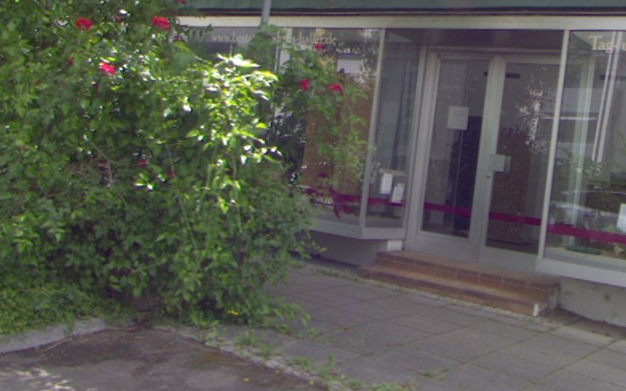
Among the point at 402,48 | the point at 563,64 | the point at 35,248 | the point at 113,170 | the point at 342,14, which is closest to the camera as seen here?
the point at 35,248

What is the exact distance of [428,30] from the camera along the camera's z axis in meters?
8.21

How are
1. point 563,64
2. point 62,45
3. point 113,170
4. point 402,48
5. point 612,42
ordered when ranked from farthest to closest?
point 402,48 > point 563,64 > point 612,42 > point 62,45 > point 113,170

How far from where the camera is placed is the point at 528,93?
13.2 meters

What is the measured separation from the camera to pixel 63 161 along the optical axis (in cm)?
532

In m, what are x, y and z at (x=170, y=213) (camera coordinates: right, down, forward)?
(-0.94, 0.11, 5.38)

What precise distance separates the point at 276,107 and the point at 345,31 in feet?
11.6

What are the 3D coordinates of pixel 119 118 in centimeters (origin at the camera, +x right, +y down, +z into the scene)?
(-134, -52, 565)

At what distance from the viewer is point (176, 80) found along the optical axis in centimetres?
526

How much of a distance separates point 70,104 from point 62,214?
718 mm

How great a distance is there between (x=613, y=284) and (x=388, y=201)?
2760 mm

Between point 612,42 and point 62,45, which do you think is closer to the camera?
point 62,45

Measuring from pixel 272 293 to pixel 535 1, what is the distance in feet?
11.7

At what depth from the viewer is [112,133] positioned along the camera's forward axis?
5.60m

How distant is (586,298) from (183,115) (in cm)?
434

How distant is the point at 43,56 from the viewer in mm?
5755

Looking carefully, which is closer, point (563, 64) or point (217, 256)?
point (217, 256)

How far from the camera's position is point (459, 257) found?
880 cm

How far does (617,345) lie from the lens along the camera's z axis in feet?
21.4

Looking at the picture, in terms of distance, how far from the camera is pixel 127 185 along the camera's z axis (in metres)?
5.46

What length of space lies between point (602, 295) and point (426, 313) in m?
1.82

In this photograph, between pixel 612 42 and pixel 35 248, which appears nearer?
pixel 35 248

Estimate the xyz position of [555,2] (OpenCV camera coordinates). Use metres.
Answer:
(2.24, -1.72, 7.12)
